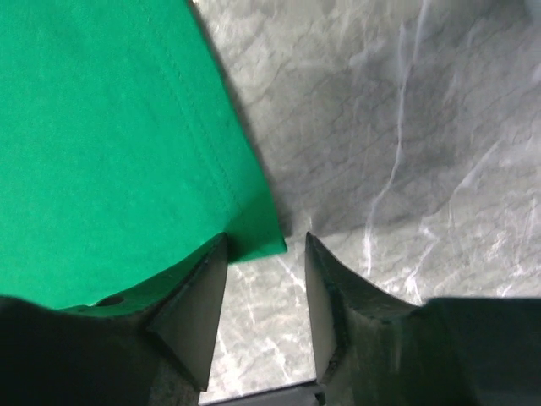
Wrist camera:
[request] Straight-line distance, gripper fingertips to the green cloth near (128, 162) (meters)? A rough figure will do. Reply in plain English.
[reply] It measures 0.07 m.
